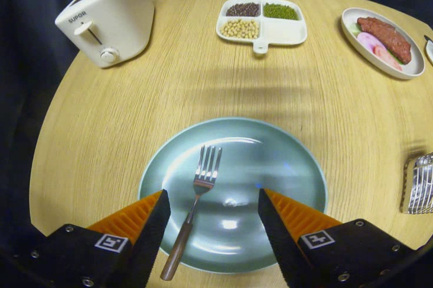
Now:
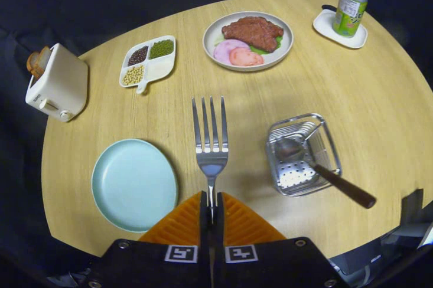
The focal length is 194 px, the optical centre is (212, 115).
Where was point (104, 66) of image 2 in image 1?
[181, 11]
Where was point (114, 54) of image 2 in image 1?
[197, 3]
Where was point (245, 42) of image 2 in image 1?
[383, 43]
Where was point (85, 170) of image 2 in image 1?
[120, 149]
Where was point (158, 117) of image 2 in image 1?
[284, 94]
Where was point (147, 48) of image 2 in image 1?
[257, 5]
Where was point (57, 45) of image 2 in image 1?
out of view
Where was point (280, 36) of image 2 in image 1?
[409, 51]
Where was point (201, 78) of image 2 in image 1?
[341, 64]
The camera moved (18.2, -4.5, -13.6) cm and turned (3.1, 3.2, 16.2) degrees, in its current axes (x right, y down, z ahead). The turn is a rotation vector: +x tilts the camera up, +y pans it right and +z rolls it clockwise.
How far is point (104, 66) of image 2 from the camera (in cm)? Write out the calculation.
In image 1: (181, 11)
Lens distortion: too large to triangulate
Estimated depth ≈ 53.1 cm
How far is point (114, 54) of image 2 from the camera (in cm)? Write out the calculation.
In image 1: (197, 3)
Lens distortion: too large to triangulate
Estimated depth ≈ 54.3 cm
